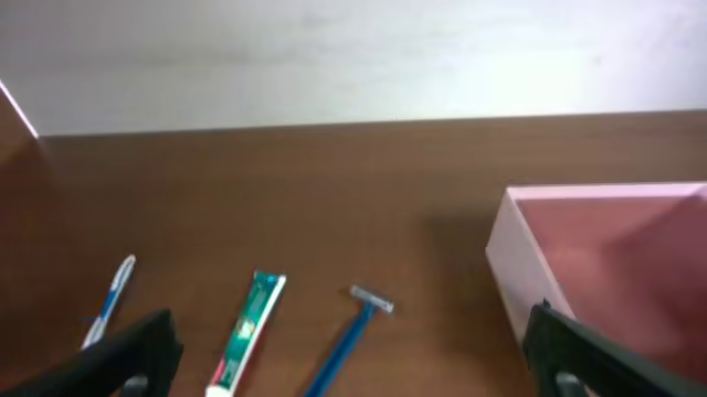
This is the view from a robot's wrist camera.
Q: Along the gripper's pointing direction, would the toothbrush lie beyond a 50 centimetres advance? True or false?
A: False.
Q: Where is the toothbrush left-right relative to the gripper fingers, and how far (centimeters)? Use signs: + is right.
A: -24.4
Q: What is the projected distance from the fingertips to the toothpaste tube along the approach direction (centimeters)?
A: 21.7
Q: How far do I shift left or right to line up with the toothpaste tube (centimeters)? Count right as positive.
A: -8.5
